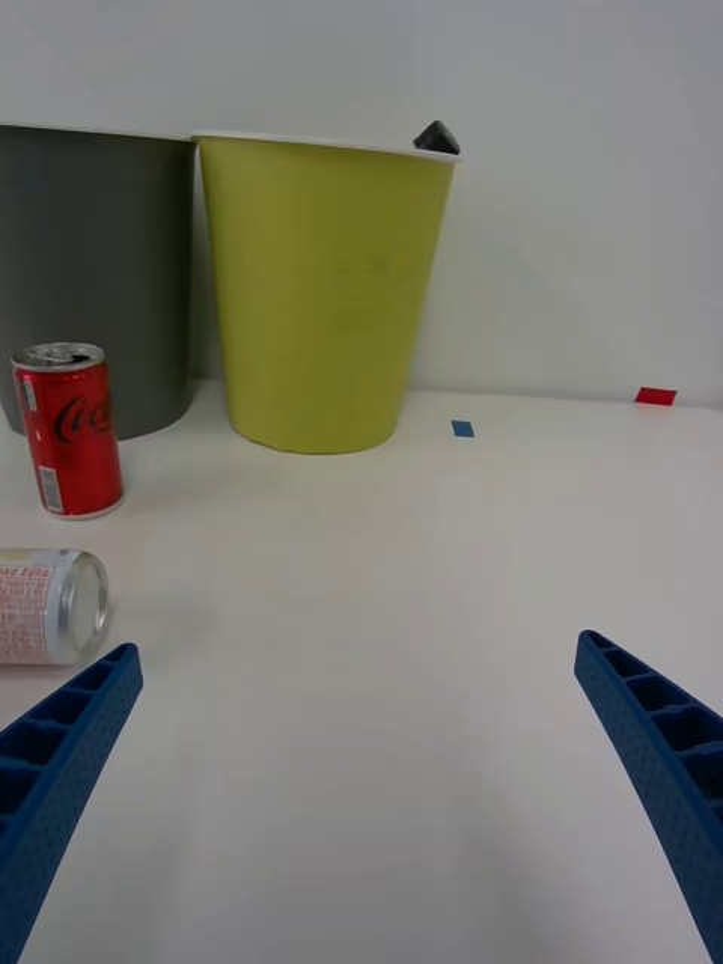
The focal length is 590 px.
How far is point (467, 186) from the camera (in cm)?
56.6
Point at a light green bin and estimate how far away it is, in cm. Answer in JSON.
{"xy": [323, 282], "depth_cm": 42.3}
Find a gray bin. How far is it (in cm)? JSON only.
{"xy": [109, 243], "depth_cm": 41.6}
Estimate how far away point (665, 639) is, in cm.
32.9
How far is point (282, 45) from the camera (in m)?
0.502
